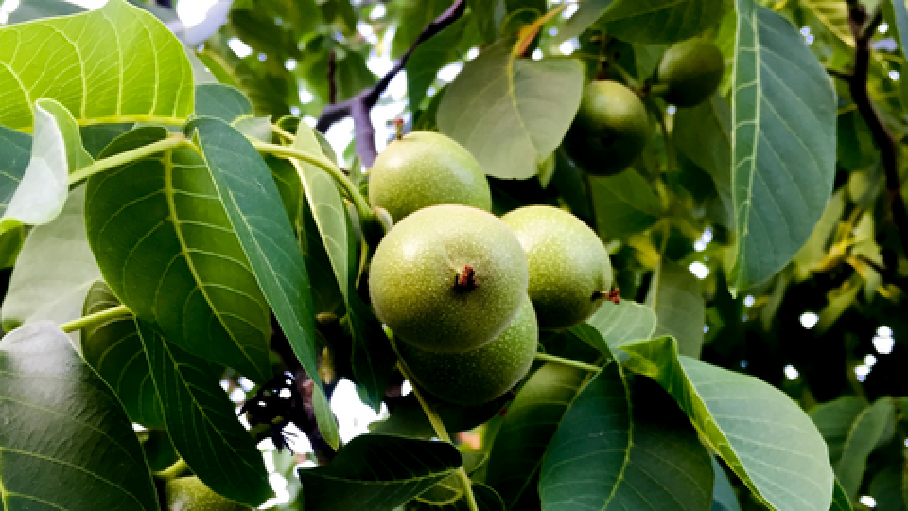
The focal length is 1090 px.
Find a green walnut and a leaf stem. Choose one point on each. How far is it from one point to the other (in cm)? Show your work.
Green walnut: pixel (449, 279), depth: about 30.2 cm
Leaf stem: pixel (324, 167), depth: about 32.2 cm
Gap in the image plane: about 4.9 cm
Depth gap = 32.2 - 30.2 = 2.0 cm
Straight-line distance = sqrt(gap in the image plane^2 + depth gap^2) = sqrt(4.9^2 + 2.0^2) = 5.3 cm
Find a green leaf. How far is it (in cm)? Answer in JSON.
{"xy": [265, 245], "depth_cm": 28.5}
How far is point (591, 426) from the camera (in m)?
0.343
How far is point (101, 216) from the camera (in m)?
0.297
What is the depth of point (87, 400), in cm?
28.2
